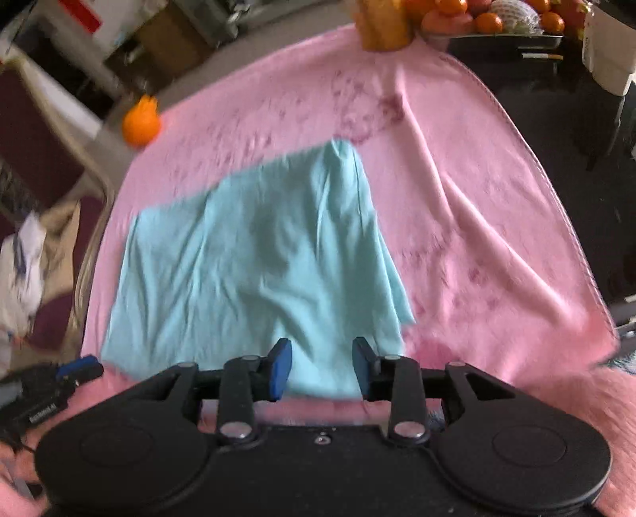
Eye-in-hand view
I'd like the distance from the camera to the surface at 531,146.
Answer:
approximately 209 millimetres
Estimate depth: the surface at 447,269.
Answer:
approximately 204 millimetres
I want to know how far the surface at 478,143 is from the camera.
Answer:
approximately 229 millimetres
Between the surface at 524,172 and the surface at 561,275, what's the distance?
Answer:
approximately 97 millimetres
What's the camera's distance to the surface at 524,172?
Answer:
approximately 204 millimetres
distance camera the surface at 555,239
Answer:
approximately 177 millimetres
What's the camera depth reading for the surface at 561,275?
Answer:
approximately 168 millimetres
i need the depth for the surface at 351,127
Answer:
approximately 293 millimetres
